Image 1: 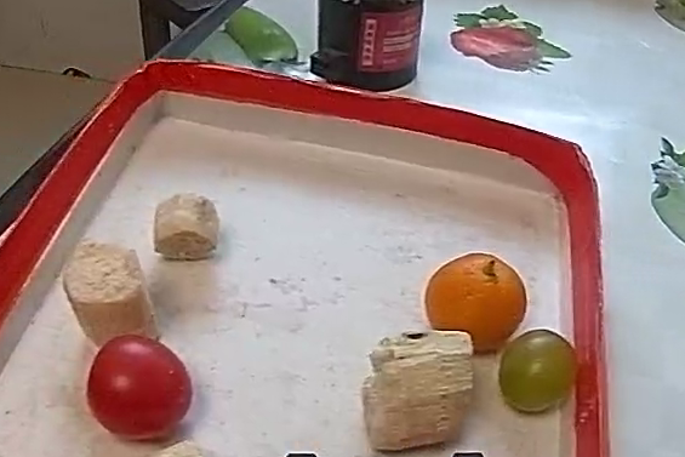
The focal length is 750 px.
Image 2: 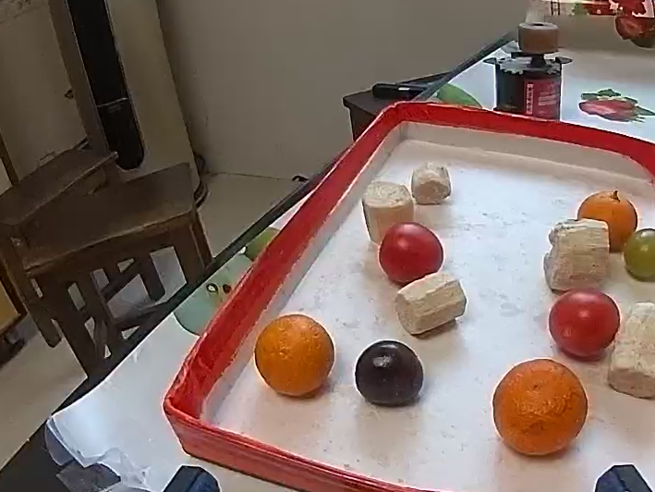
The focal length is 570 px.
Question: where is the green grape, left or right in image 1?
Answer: Right

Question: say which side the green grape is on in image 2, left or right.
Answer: Right

